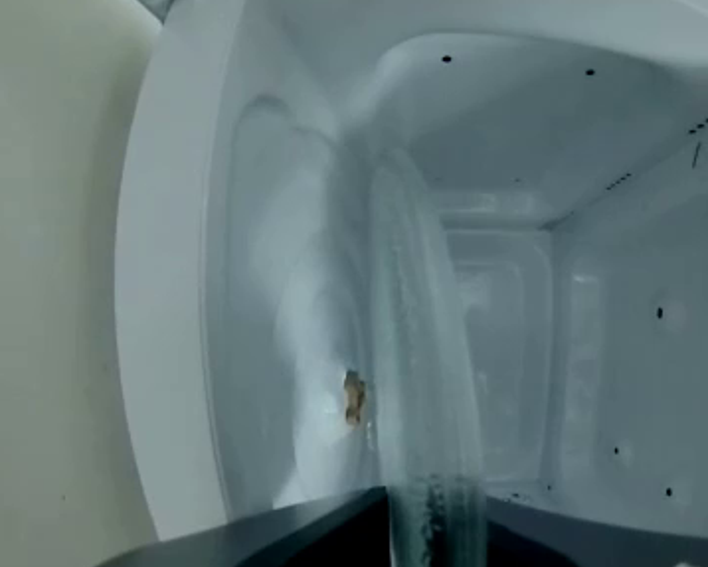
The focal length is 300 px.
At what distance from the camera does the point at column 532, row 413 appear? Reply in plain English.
I'd say 0.248 meters.

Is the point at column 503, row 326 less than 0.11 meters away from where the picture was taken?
nope

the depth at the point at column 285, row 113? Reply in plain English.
It's 0.094 meters away.

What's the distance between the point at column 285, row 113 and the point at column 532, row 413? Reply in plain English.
That's roughly 0.314 meters.

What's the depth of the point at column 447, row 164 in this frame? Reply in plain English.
0.199 meters.

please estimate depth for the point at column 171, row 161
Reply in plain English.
The point at column 171, row 161 sits about 0.065 meters away.

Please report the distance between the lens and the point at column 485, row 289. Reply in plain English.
The depth is 0.277 meters.

